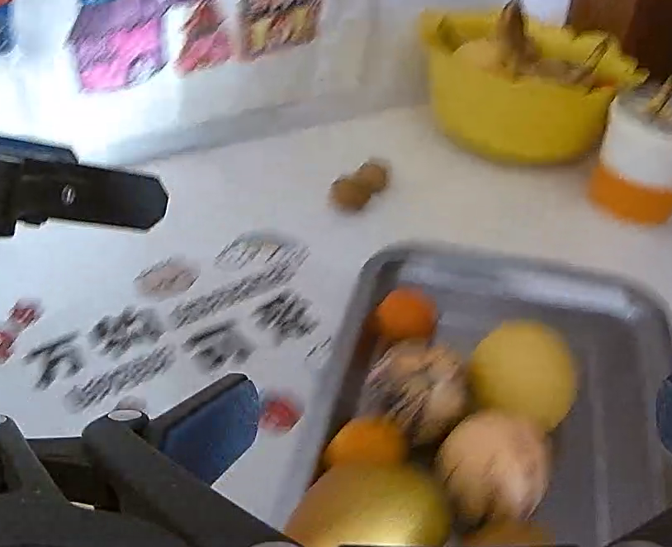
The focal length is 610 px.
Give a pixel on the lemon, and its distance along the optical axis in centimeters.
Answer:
(523,373), 28.0 centimeters

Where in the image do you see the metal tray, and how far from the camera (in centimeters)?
(622, 297), 38.0 centimeters

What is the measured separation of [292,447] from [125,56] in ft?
1.004

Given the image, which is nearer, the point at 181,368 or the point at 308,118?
the point at 181,368

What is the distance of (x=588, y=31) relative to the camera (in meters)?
0.575

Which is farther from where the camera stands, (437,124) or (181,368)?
(437,124)

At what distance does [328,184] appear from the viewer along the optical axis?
1.613 ft

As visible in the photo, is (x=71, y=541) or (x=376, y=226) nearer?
(x=71, y=541)

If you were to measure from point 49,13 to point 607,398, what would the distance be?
17.37 inches

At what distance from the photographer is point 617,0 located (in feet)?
1.752

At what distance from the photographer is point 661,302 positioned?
370 millimetres

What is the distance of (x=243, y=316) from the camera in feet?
1.216

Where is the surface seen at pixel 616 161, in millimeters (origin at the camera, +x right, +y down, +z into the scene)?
(223, -89, 452)

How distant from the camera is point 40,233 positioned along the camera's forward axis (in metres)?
0.406

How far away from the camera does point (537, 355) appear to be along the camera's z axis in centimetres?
28.5

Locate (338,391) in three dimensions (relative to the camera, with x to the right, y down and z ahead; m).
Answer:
(0.001, 0.061, 0.318)

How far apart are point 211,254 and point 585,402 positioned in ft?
0.840

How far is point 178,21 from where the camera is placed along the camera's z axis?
1.406 feet

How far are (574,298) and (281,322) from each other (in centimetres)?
19.3
